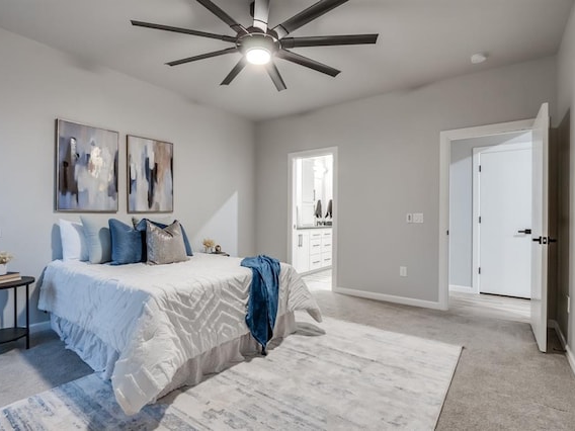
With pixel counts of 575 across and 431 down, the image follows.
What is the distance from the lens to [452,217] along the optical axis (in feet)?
16.6

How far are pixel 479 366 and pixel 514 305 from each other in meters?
2.31

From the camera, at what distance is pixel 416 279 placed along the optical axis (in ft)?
13.7

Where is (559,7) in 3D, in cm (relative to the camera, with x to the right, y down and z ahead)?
(206, -158, 259)

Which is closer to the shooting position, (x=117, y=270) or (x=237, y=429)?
(x=237, y=429)

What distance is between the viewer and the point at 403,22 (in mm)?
2774

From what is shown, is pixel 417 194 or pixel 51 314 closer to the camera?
pixel 51 314

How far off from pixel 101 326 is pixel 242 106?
3.61 meters

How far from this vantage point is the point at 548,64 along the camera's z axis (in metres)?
3.41

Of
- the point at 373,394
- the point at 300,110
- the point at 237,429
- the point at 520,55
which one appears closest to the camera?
the point at 237,429

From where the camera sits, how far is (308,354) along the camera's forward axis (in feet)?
8.65

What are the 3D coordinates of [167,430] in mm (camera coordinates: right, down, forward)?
(-610, 1090, 1674)

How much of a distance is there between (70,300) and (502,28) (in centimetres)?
425

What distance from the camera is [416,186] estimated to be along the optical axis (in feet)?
13.8

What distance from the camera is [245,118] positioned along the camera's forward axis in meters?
5.48

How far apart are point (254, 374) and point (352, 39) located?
94.3 inches

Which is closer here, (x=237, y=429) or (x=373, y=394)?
(x=237, y=429)

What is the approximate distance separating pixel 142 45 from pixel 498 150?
15.2 ft

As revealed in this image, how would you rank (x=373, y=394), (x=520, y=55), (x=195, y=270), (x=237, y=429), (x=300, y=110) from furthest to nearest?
(x=300, y=110), (x=520, y=55), (x=195, y=270), (x=373, y=394), (x=237, y=429)

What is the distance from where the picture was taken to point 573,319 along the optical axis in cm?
254

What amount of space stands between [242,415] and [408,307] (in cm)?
287

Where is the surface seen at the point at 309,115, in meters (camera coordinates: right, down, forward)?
(0.33, -1.52, 5.10)

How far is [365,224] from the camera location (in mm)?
4583
